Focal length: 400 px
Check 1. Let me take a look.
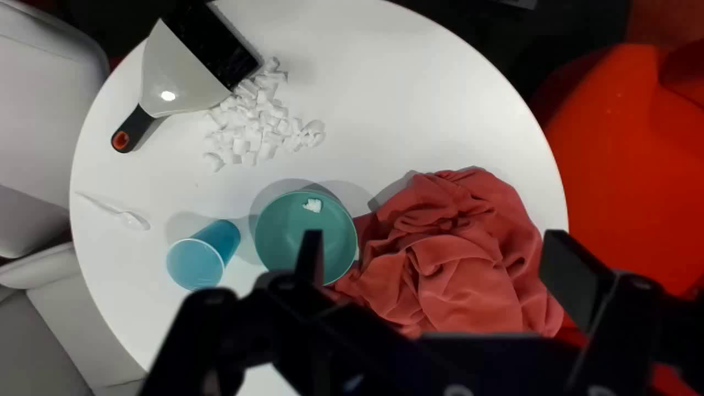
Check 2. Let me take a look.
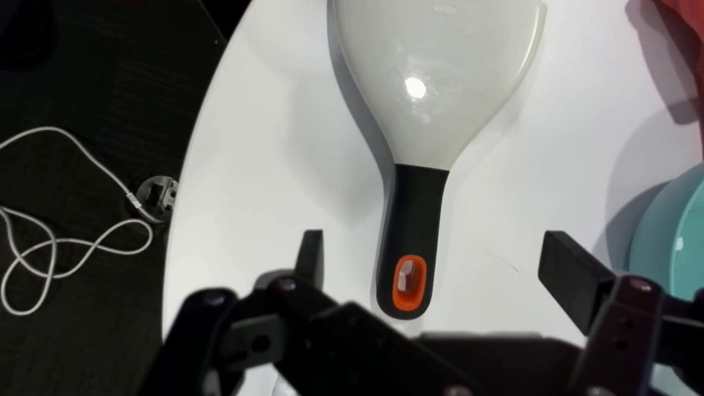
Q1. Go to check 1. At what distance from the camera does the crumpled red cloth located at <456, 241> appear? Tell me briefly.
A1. Roughly 606 mm from the viewpoint.

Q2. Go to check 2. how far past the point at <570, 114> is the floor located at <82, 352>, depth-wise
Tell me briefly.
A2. Depth difference is 677 mm.

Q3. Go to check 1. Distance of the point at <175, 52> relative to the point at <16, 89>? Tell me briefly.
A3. Roughly 598 mm.

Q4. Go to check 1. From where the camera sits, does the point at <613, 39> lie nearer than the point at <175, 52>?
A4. No.

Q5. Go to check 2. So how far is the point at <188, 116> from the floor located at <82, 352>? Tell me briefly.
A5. 629 mm or so.

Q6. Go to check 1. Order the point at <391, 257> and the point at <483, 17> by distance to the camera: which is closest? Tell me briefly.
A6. The point at <391, 257> is closer to the camera.

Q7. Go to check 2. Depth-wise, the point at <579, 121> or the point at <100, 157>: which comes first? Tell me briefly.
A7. Should be the point at <579, 121>.

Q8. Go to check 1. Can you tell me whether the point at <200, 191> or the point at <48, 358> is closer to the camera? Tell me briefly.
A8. The point at <200, 191> is the nearer one.

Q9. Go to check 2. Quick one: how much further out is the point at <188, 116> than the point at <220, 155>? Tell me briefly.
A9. The gap is 727 mm.

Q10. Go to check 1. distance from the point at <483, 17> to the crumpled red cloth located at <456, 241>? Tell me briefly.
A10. The distance is about 1034 mm.

